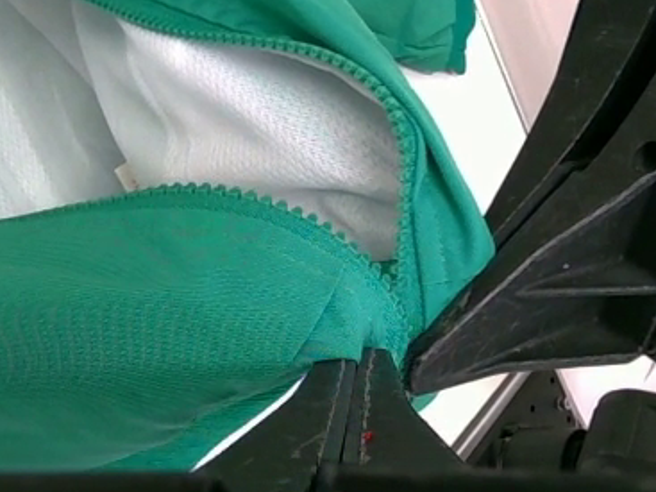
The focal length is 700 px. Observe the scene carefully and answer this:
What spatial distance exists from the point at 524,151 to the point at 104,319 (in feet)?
0.374

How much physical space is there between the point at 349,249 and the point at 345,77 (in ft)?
0.150

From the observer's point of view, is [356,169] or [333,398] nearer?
[333,398]

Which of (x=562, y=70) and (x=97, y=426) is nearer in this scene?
(x=97, y=426)

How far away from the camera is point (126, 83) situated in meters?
0.214

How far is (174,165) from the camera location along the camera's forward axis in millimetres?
207

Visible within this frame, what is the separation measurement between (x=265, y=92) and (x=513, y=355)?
0.315 feet

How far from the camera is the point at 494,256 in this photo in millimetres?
173

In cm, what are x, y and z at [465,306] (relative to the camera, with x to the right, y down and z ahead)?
(3.4, 1.5, 16.9)

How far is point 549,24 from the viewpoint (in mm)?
663

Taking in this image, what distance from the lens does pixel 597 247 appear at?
184 millimetres

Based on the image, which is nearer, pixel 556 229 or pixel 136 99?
pixel 556 229

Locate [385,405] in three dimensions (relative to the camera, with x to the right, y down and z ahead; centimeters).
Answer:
(0.9, 2.4, 10.5)

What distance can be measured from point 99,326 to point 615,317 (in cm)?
14.2

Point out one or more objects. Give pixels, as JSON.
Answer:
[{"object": "zip", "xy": [242, 195]}]

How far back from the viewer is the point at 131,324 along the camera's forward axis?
0.150m

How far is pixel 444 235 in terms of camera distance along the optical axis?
17.1 cm

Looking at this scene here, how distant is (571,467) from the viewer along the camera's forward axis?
45.3 centimetres
